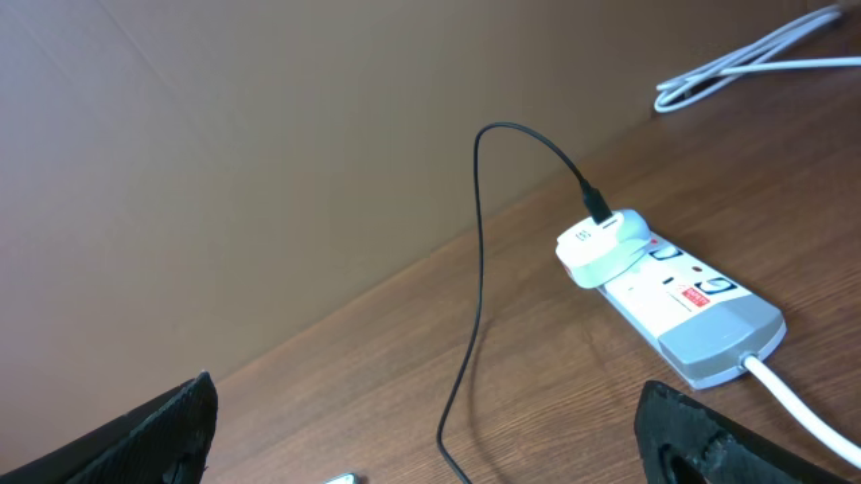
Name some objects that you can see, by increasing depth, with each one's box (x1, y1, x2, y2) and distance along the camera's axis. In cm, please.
1. coiled white cable: [743, 355, 861, 468]; 19.1 cm
2. white power strip: [556, 210, 861, 468]; 25.4 cm
3. small white object: [556, 210, 651, 289]; 32.8 cm
4. coiled white cable: [654, 5, 861, 113]; 55.0 cm

